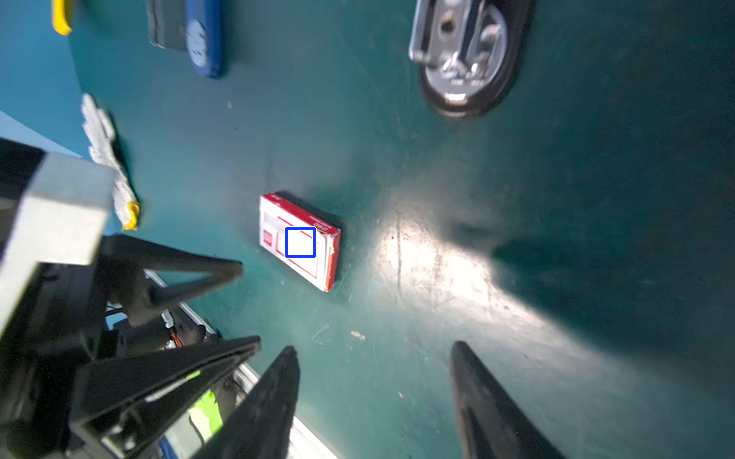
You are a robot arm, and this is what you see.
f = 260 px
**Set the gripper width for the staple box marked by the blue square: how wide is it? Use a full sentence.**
To grasp the staple box marked by the blue square, the gripper must open about 4.4 cm.

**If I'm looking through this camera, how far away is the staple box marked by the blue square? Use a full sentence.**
Relative to the camera, the staple box marked by the blue square sits at a depth of 16.7 cm.

